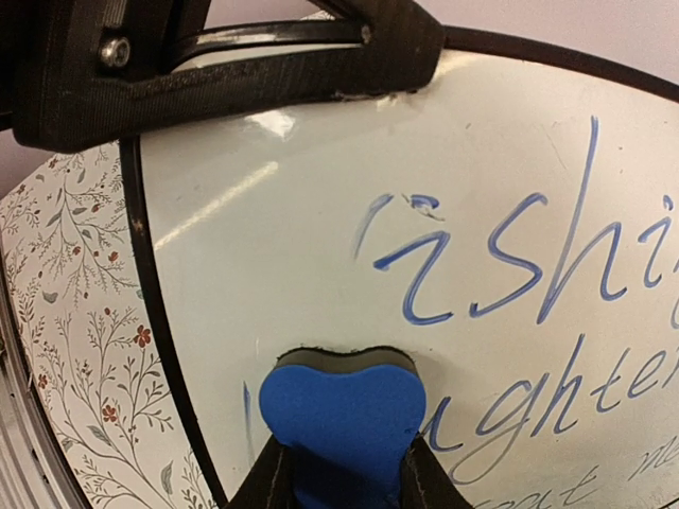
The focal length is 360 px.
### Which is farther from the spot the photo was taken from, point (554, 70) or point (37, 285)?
point (37, 285)

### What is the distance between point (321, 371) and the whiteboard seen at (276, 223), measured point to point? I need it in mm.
35

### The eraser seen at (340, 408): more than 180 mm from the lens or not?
no

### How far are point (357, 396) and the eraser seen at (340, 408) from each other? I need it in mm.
5

